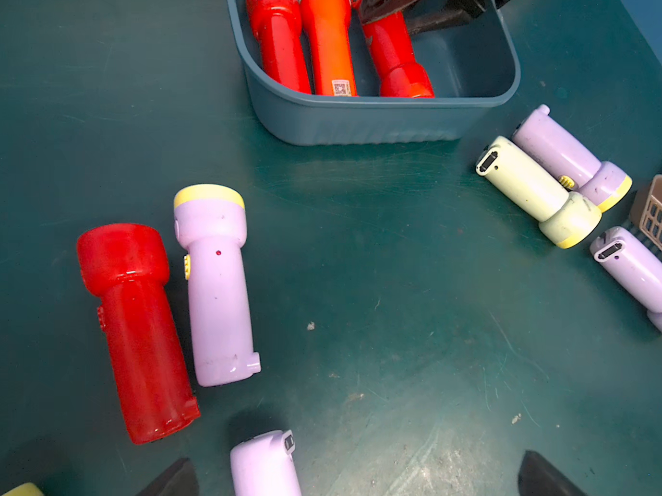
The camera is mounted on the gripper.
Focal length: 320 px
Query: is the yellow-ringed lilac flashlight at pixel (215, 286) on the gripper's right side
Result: no
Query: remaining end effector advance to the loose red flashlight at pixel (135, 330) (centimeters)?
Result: 8.3 cm
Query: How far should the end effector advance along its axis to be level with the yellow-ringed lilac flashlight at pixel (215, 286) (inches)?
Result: 4.2 in
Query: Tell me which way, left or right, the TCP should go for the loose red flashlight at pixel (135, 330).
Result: left
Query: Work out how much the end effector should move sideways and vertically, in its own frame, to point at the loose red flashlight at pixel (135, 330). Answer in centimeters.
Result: left by 12.4 cm and down by 2.3 cm
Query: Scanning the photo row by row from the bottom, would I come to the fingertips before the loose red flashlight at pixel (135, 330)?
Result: yes
